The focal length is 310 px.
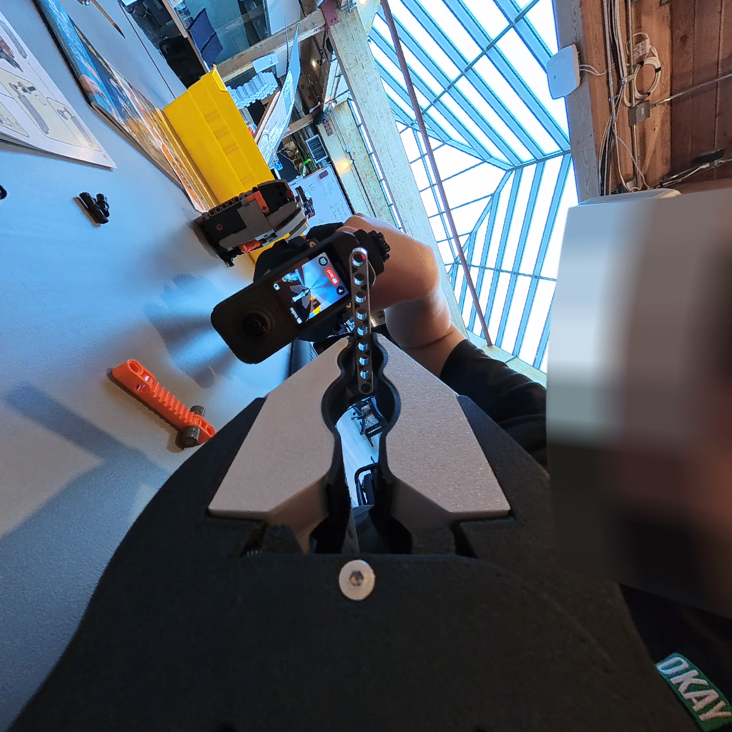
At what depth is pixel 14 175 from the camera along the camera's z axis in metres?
0.134

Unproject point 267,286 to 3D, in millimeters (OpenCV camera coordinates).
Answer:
(-62, -50, 194)

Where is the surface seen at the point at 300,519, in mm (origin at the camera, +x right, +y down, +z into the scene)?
(-15, 34, 69)

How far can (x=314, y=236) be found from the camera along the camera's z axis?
0.872 feet

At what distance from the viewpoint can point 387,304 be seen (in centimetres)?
30.7

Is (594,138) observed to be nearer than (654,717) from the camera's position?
No

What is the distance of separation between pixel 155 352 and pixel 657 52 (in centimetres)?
335.9

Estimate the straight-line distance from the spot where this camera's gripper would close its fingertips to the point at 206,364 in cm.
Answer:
12.5

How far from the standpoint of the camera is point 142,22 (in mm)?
3193

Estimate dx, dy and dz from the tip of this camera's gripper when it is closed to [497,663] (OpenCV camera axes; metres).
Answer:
(0.018, 0.055, -0.111)

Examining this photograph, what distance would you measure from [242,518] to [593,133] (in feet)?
10.094

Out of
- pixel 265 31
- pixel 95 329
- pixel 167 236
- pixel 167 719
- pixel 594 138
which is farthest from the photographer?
pixel 265 31

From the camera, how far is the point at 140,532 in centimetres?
6.1

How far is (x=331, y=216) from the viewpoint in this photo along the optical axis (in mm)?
3669

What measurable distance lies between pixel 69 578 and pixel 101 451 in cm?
4.0

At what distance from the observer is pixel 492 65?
487.0 centimetres

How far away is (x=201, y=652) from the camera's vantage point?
0.043 meters

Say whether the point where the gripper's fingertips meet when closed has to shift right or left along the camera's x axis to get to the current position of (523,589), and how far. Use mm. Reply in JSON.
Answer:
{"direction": "right", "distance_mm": 26}

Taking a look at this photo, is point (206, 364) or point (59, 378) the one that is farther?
point (206, 364)

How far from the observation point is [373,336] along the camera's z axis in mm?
130

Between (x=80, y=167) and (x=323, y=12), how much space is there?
712.7 centimetres

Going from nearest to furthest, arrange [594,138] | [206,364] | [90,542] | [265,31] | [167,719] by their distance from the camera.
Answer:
1. [167,719]
2. [90,542]
3. [206,364]
4. [594,138]
5. [265,31]

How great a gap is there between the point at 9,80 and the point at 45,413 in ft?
0.638

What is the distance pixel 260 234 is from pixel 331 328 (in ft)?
0.571

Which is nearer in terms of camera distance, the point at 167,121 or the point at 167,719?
the point at 167,719

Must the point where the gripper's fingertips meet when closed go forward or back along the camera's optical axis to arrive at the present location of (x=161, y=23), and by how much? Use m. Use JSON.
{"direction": "forward", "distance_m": 2.045}

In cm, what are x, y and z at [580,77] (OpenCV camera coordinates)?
(141.4, -189.6, 202.2)
